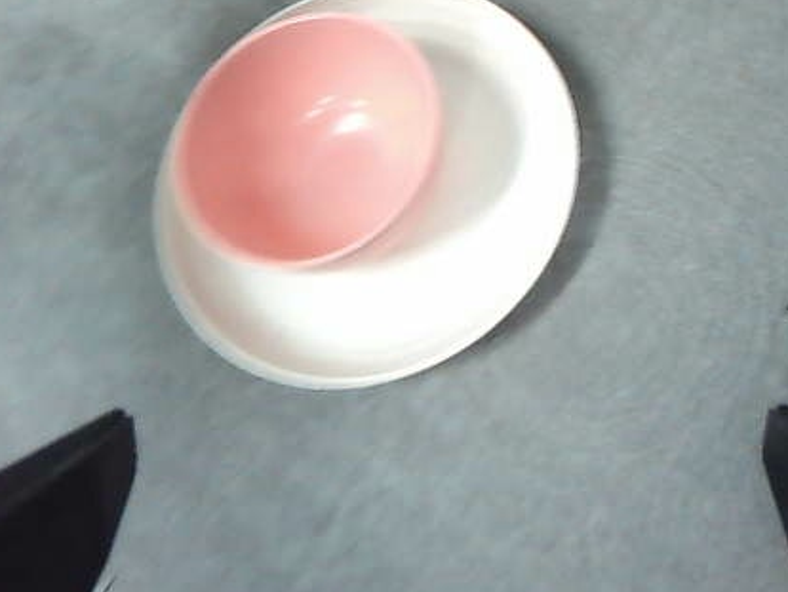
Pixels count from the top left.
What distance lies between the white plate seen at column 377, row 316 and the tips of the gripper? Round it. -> approx. 10 in
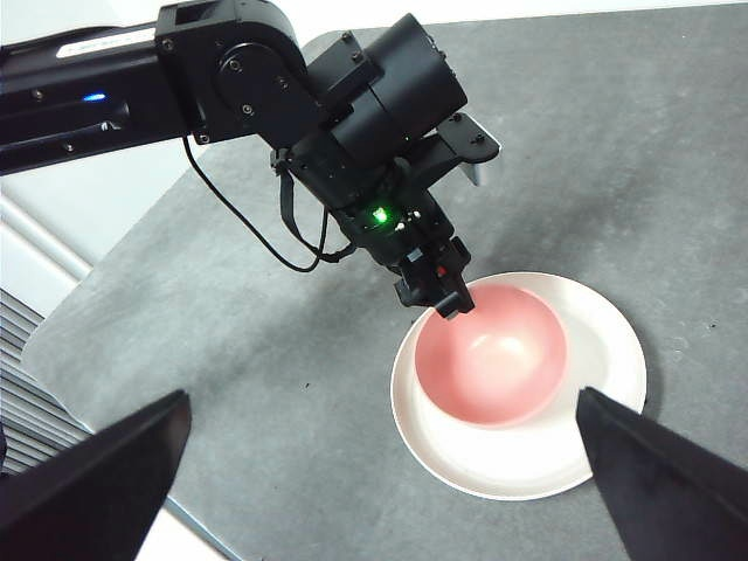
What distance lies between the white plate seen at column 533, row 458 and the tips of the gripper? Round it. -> approx. 13 in
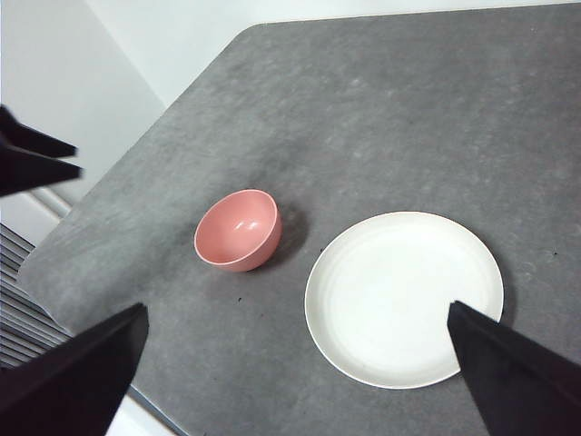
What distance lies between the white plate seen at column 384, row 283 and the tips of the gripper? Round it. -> approx. 14 in
